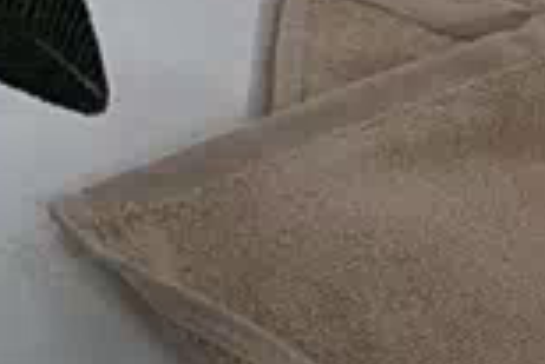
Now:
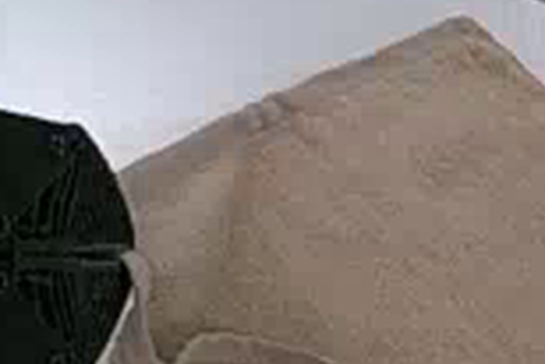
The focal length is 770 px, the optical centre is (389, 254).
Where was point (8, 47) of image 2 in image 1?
out of view
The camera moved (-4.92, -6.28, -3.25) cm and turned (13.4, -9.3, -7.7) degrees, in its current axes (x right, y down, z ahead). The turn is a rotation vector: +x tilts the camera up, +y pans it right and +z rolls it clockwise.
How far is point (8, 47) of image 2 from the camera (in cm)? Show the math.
Same point in image 1: out of view, so can't triangulate
Depth ≈ 33.2 cm
